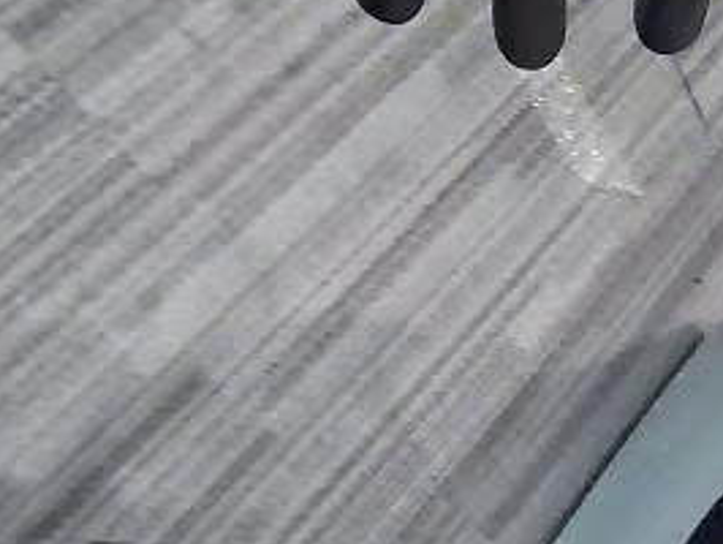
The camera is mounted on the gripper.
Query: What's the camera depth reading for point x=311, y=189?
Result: 743 millimeters
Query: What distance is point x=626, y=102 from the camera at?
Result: 911 millimeters
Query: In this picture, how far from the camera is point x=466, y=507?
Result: 744 millimeters
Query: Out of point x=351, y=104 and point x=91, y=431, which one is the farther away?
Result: point x=351, y=104
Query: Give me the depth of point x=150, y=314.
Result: 684 millimeters
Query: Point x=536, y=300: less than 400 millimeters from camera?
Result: no
